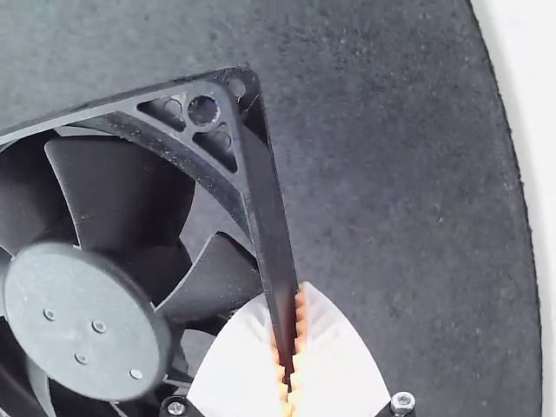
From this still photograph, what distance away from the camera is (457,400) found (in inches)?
8.56

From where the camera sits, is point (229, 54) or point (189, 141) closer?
point (189, 141)

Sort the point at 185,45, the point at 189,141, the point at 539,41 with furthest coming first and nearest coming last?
1. the point at 185,45
2. the point at 539,41
3. the point at 189,141

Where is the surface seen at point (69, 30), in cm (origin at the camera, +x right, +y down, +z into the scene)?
(-10.5, -9.2, 19.5)

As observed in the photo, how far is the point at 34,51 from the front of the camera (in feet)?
0.663

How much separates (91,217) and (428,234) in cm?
13.6

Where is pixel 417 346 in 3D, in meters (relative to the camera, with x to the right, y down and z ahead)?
(0.063, 0.060, 0.213)

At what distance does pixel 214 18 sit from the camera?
18.2cm

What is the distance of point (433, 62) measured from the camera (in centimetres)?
17.1

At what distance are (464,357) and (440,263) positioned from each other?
54 millimetres

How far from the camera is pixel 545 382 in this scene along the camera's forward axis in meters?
0.205

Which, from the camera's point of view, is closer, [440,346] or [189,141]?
[189,141]

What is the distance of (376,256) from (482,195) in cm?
5.4

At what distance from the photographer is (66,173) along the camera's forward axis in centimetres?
11.1

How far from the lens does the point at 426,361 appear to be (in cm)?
21.4

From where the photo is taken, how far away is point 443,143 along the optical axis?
0.181 meters

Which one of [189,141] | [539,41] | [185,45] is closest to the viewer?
[189,141]

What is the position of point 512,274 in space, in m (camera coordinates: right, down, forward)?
(0.103, 0.025, 0.193)

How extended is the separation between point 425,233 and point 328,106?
0.066 metres

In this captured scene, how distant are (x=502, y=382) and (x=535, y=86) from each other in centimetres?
14.7

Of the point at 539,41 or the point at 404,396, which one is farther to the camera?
the point at 539,41

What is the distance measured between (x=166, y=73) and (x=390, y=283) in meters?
0.134

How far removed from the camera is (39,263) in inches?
4.61
